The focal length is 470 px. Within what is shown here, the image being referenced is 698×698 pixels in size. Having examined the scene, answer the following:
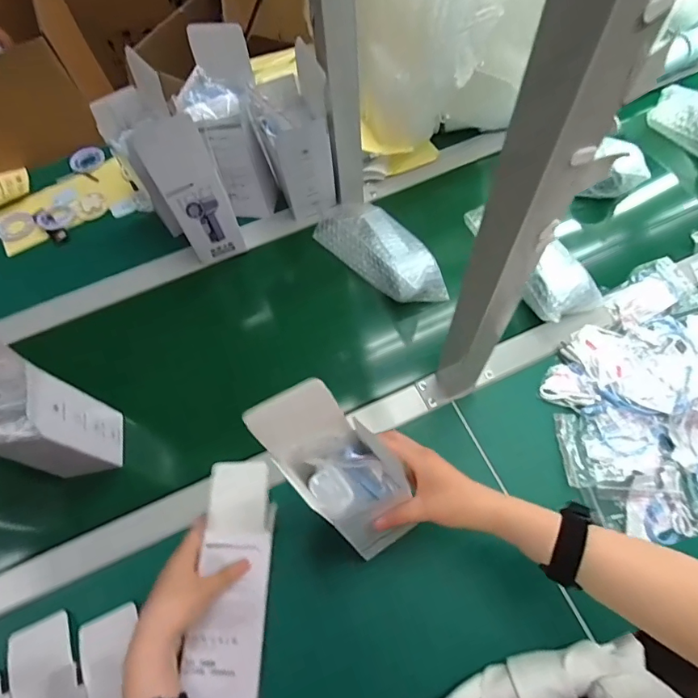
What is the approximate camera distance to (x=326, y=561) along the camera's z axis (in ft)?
1.779

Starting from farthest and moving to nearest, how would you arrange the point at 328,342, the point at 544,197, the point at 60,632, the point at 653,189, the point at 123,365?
the point at 328,342 → the point at 653,189 → the point at 123,365 → the point at 60,632 → the point at 544,197

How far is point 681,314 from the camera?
0.626 metres

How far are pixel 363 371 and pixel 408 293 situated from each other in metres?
0.609

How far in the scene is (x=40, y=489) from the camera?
79.2cm

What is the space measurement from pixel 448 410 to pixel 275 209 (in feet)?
1.357

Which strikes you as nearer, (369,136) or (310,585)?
(310,585)

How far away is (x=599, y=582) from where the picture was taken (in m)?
0.377

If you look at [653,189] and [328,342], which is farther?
[328,342]

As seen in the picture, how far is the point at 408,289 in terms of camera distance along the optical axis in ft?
1.987

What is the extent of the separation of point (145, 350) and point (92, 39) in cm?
149.4

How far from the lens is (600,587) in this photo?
376 millimetres

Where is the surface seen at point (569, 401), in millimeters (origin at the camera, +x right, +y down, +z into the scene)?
(273, 65, 581)

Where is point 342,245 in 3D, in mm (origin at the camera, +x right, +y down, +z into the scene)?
(-9, -149, 681)

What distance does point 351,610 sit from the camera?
0.535 metres

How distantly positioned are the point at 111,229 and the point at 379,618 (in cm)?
68.7

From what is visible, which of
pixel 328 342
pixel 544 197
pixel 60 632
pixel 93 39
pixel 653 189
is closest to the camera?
pixel 544 197

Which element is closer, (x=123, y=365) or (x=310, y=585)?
(x=310, y=585)

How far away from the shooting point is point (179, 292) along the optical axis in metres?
0.740

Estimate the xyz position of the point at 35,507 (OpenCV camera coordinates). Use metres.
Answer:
(-0.528, 0.267, 0.790)

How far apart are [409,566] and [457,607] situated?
6.7 cm

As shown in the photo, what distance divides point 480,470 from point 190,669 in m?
0.367

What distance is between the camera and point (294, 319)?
0.977 metres
